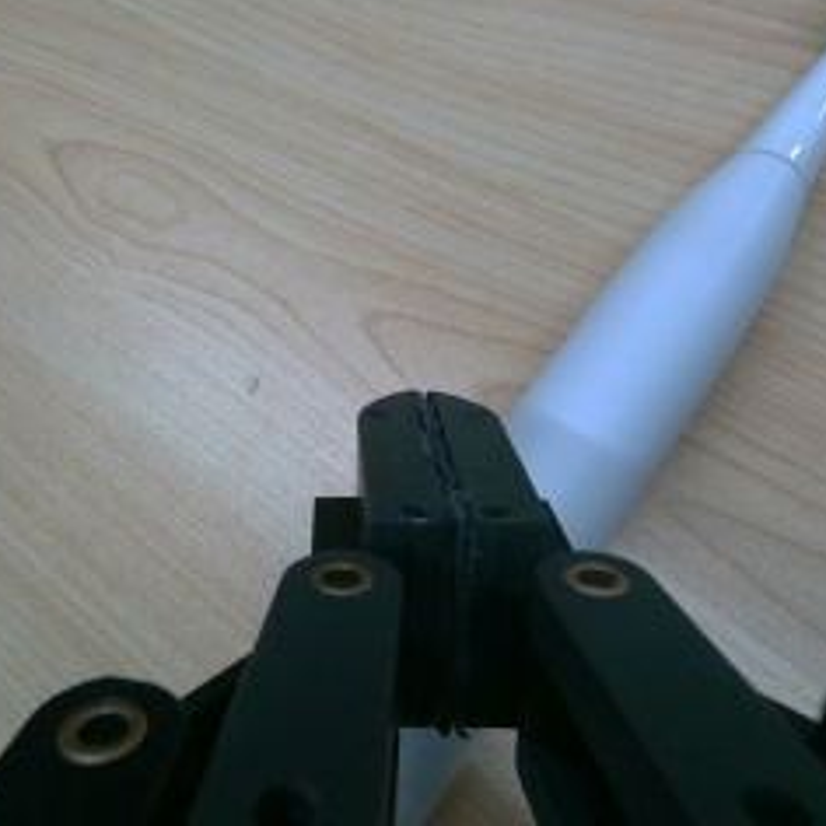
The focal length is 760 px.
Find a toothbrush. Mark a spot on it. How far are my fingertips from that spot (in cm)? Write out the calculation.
Where the fingertips would meet: pixel (415, 464), depth: about 11.2 cm
Toothbrush: pixel (596, 421), depth: about 11.1 cm
Ahead = object depth - fingertip depth = 11.1 - 11.2 = -0.1 cm
Right of the fingertips: about 2.6 cm
Down from the fingertips: about -0.6 cm
Straight-line distance = sqrt(ahead^2 + right^2 + down^2) = sqrt((-0.1)^2 + 2.6^2 + (-0.6)^2) = 2.7 cm
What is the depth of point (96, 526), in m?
0.144
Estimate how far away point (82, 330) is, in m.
0.165
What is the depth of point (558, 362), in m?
0.134
